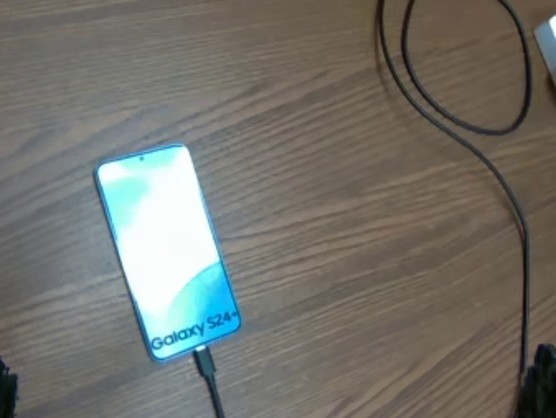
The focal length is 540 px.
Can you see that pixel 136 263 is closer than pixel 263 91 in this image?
Yes

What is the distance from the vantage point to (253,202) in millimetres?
459

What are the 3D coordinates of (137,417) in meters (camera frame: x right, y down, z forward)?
(-0.104, 0.154, 0.400)

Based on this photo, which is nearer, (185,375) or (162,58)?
(185,375)

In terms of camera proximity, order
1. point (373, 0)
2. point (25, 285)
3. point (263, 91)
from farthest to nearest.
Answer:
point (373, 0)
point (263, 91)
point (25, 285)

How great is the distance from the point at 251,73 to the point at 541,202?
1.134ft

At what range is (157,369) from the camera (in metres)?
0.410

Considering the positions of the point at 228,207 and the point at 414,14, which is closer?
the point at 228,207

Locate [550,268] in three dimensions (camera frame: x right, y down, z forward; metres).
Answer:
(0.289, 0.063, 0.571)

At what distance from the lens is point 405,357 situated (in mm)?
489

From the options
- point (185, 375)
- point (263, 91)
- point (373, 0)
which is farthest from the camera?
point (373, 0)

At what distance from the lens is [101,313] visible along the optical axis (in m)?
0.401

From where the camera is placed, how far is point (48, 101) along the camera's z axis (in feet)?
1.347

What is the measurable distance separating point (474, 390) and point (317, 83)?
1.068 ft

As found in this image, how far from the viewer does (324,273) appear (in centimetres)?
47.3

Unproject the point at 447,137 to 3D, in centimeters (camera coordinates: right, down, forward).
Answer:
(17.4, -7.3, 54.8)

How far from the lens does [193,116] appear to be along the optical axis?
45.1 centimetres

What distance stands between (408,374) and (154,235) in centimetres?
25.9

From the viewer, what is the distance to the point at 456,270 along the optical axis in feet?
1.724

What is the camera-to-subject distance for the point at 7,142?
0.395 metres

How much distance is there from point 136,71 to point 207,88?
0.198 ft

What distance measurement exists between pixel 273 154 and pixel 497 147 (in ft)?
0.848

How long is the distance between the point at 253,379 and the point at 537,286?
32.0 centimetres
